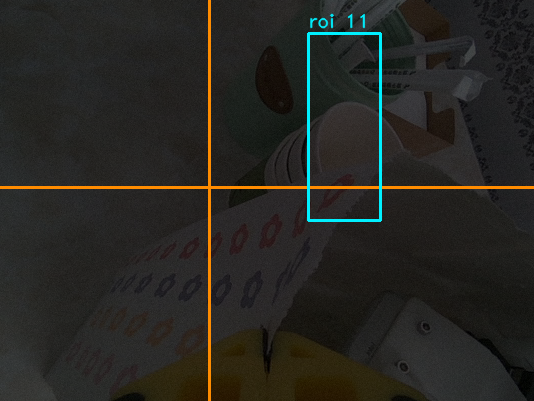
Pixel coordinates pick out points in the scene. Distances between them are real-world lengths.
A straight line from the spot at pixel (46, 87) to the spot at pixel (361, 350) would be 313 millimetres long.
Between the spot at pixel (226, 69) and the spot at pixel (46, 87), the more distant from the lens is the spot at pixel (226, 69).
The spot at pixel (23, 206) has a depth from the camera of 293 millimetres.
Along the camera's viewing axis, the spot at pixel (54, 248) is 297 millimetres out.
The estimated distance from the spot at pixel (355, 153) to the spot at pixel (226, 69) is 191 millimetres.
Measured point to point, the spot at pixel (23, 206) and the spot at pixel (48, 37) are 146 millimetres apart.
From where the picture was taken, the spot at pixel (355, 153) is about 304 millimetres away.
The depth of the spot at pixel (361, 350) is 149 millimetres.
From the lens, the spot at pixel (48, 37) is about 331 millimetres away.
